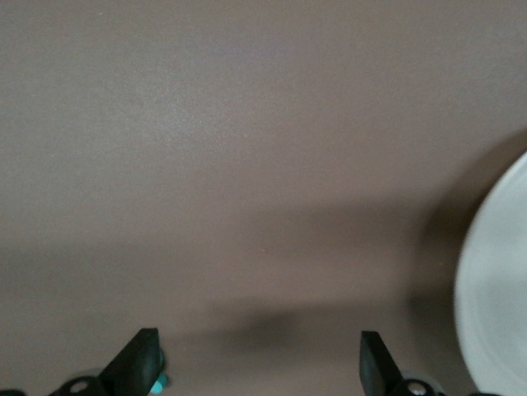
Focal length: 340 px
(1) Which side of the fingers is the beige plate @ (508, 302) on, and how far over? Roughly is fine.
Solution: 0.14 m right
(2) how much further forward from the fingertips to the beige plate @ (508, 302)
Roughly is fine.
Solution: around 0.03 m
